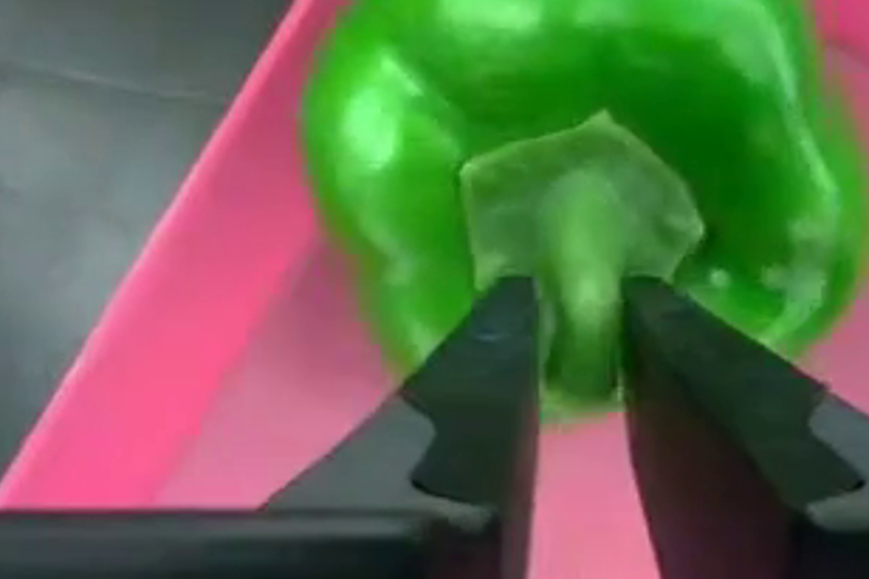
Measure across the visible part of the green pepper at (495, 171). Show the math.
True span ≈ 6.3 cm
Opposite edges: (322, 220), (816, 81)
Span in the image = √((816 − 322)² + (220 − 81)²) = 513 px
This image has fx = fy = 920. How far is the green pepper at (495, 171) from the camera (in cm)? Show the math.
Distance from the camera = focal length × true span / span in the image = 920 × 6.3 / 513 = 11.3 cm
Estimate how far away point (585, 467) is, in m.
0.188
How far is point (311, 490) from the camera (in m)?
0.061
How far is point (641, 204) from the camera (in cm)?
10.9
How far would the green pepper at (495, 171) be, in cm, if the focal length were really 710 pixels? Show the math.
Distance from the camera = focal length × true span / span in the image = 710 × 6.3 / 513 = 8.7 cm
